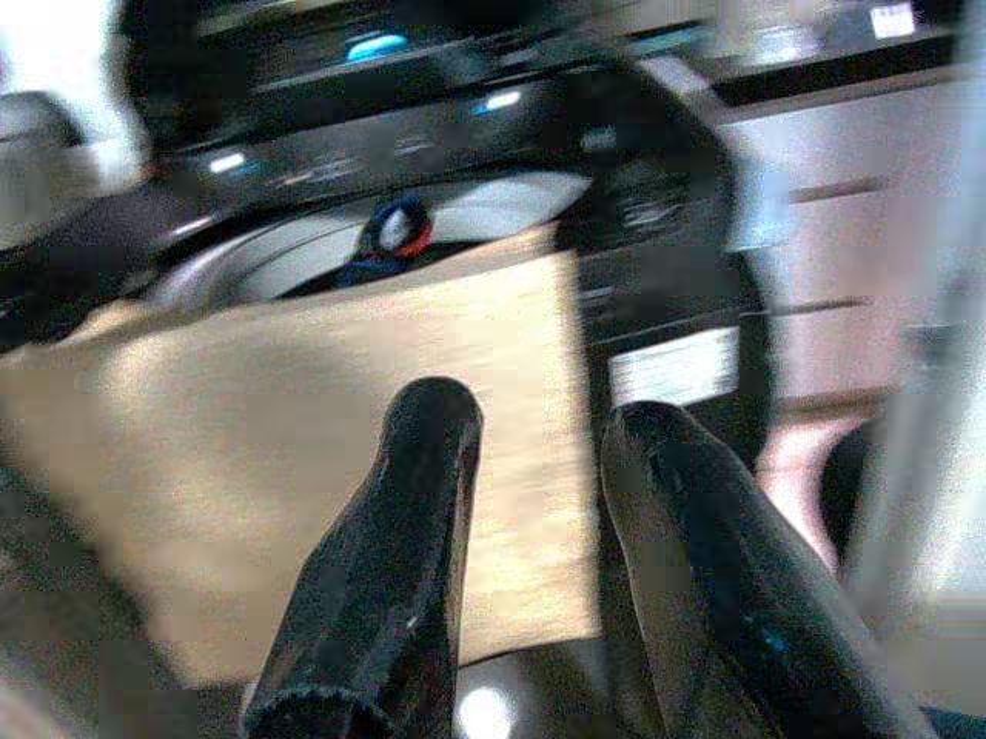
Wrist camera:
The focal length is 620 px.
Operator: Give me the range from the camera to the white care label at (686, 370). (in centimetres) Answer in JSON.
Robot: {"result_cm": 33.4}
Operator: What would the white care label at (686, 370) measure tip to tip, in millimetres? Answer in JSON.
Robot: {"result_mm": 70}
